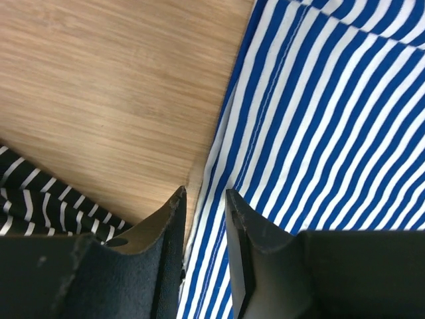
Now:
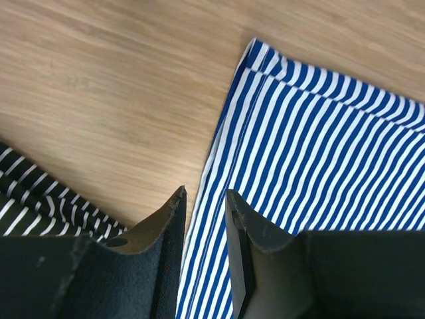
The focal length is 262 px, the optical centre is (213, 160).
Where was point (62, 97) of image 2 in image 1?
[29, 45]
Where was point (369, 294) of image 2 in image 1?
on the gripper
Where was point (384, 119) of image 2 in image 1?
out of view
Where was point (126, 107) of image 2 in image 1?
[127, 61]
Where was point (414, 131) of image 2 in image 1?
out of view
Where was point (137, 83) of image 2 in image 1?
[142, 20]
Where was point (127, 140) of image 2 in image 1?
[131, 111]
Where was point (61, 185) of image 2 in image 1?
[45, 174]
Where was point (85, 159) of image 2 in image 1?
[74, 139]
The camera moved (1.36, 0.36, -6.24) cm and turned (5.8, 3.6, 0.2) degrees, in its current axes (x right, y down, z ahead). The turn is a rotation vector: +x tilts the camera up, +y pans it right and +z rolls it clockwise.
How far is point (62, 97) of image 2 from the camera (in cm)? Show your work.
Same point in image 1: (29, 45)
Lens distortion: small
With the camera's turn undone = (29, 45) rotated by (-5.8, -3.6, -0.2) degrees = (11, 72)
Parallax in x = 11 − 62 = -51 px
Pixels from centre = 11 − 213 = -202 px
Depth = (focal length × move right − pixels from centre × move ahead) / parallax = (262 × 1.36 − (-202) × (-6.24)) / (-51) = (356.32 − 1260.48) / (-51) = -904.16 / (-51) = 17.7 cm
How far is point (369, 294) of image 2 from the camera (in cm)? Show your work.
Same point in image 1: it moves with the camera, so can't triangulate
Depth by eye ≈ 3.0 cm
